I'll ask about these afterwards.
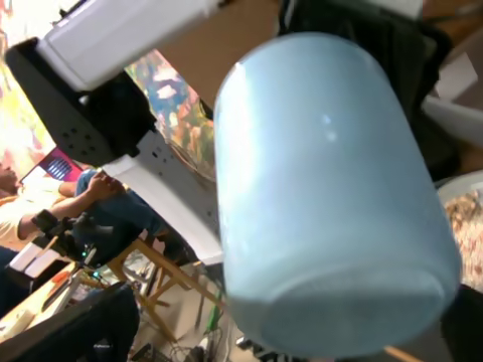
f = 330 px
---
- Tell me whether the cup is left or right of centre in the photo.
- Right
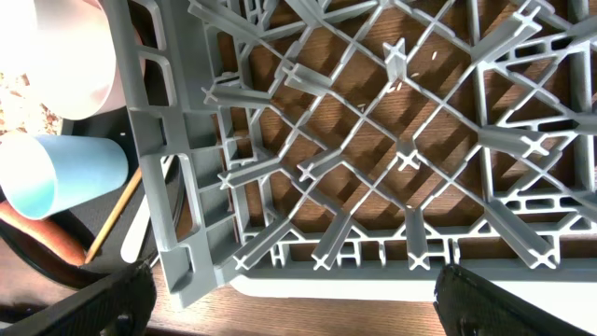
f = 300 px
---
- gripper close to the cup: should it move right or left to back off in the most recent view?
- Right
